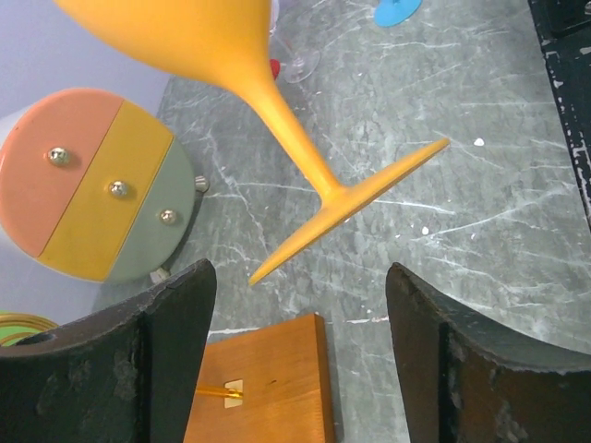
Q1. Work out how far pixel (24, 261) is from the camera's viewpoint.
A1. 61.9 centimetres

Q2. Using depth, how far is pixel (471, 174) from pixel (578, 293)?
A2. 14.4 centimetres

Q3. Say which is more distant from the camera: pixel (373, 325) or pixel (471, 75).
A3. pixel (471, 75)

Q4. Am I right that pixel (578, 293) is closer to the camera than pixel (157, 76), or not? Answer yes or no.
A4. yes

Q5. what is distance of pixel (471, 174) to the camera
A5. 38.2 centimetres

